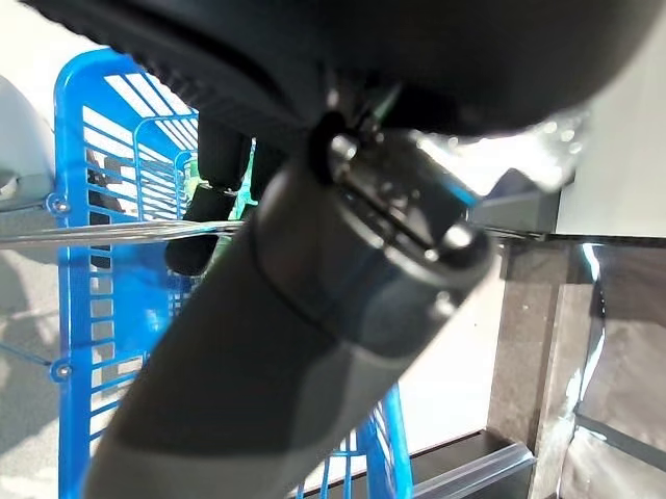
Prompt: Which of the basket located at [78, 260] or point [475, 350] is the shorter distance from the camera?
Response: the basket located at [78, 260]

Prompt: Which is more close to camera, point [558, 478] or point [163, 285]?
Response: point [163, 285]

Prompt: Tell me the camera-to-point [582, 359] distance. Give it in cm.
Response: about 84.4 cm

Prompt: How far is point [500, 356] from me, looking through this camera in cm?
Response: about 89.3 cm

